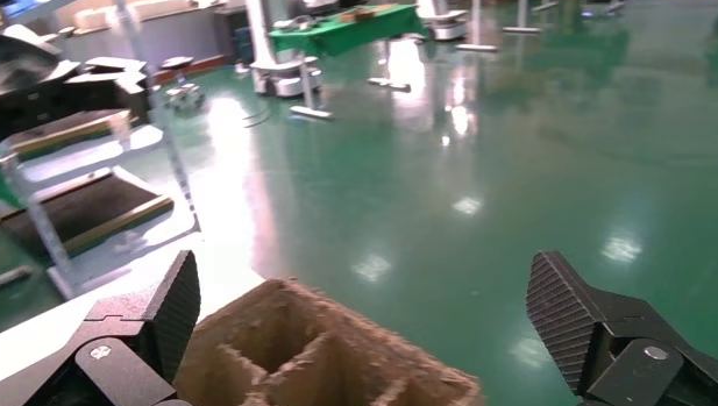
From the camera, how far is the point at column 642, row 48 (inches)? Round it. 199 inches, roughly.
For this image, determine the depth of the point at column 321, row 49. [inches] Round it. Roughly 158 inches from the viewpoint.
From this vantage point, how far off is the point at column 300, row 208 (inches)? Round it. Approximately 114 inches.
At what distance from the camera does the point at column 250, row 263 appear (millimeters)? Looks like 2437 millimeters.
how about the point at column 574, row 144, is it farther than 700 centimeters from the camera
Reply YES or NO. NO
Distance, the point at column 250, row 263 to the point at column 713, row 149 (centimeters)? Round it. 271 centimeters
